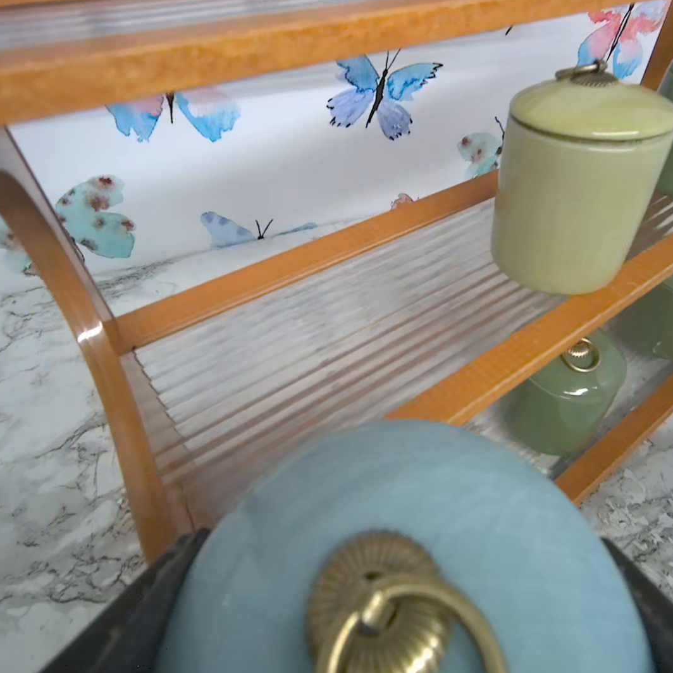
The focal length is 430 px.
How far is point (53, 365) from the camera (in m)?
0.394
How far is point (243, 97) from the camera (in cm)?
42.7
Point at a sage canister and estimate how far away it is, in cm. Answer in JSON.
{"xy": [591, 127], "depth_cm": 18.8}
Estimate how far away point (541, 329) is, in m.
0.223
